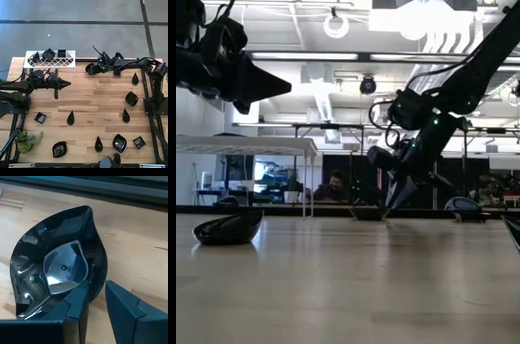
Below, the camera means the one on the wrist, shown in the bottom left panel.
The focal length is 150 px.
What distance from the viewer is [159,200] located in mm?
117

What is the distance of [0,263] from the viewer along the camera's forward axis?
0.581ft

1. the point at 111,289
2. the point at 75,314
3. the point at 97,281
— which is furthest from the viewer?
the point at 97,281

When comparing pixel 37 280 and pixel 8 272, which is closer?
pixel 37 280

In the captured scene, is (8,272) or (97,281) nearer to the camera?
(97,281)

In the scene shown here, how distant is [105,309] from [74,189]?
11.9 cm

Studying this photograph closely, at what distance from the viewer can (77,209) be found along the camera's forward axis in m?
0.12

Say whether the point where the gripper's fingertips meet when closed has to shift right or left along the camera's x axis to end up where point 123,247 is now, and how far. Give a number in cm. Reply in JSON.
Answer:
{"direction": "right", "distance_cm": 2.4}

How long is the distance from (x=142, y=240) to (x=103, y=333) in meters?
0.09

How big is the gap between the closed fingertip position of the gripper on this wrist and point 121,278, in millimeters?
29

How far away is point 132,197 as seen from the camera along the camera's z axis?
0.13 metres

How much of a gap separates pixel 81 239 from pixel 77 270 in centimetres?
2.5

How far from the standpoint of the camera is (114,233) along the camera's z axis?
13.8cm

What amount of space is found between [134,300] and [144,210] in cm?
9.1

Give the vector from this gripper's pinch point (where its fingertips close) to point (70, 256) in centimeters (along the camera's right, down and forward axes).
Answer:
(-2.2, -2.1, 1.1)

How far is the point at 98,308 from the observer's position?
131mm

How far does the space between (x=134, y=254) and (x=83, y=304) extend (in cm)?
7.8

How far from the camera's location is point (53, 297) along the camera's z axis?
0.375 ft

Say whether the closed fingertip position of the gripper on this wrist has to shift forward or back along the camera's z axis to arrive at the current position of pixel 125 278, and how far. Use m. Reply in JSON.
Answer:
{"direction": "forward", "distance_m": 0.019}

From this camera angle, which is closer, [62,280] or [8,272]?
[62,280]

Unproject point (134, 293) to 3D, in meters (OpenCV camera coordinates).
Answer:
(0.042, 0.027, 0.124)

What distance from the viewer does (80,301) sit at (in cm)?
7.2

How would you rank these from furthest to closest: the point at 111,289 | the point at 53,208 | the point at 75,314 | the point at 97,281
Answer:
the point at 53,208 → the point at 97,281 → the point at 111,289 → the point at 75,314

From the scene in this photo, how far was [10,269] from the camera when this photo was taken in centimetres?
12.7

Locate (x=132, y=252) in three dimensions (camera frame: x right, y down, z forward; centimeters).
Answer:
(4.2, -0.7, 13.0)

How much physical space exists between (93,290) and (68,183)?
10.1 cm

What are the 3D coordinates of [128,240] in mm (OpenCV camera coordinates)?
(39, -17, 133)
